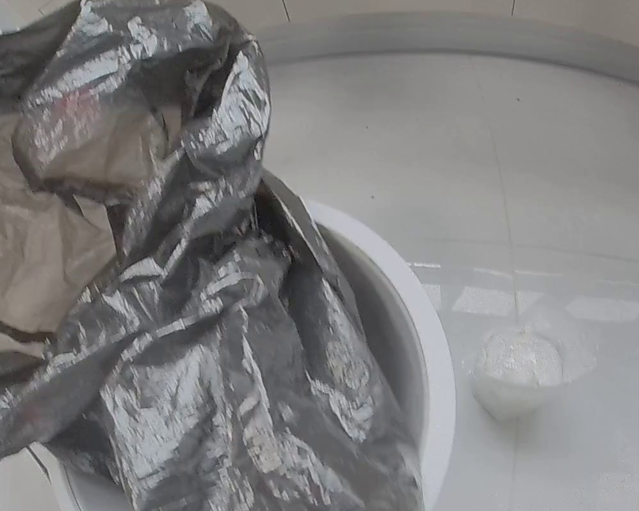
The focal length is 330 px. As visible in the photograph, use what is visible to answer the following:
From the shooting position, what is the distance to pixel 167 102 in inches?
6.82

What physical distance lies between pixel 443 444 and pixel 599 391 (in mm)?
351

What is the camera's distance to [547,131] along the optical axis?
0.500 m

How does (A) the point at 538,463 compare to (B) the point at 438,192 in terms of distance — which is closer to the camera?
(A) the point at 538,463

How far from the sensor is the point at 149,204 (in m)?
0.142

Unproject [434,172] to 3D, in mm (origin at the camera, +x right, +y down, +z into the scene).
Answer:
(167, -125, 488)

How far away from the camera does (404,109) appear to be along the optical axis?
56.6cm

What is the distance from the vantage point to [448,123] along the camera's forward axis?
534 millimetres

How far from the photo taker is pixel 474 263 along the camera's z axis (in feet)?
1.342

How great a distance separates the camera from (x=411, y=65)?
0.629 m

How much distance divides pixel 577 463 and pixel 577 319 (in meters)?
0.172

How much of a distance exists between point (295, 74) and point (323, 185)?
1.055ft

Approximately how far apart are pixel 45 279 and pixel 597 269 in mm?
577

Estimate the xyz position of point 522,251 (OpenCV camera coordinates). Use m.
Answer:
(0.263, -0.017, 0.406)

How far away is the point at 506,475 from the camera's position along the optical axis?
0.919ft

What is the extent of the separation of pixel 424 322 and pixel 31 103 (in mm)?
228

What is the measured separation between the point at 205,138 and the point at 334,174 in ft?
1.267

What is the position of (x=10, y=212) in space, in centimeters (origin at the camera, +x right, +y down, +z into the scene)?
(-18.0, -3.8, 15.4)

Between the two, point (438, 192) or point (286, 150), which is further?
point (286, 150)

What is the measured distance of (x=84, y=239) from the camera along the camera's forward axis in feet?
0.610

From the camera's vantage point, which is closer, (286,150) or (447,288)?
(447,288)
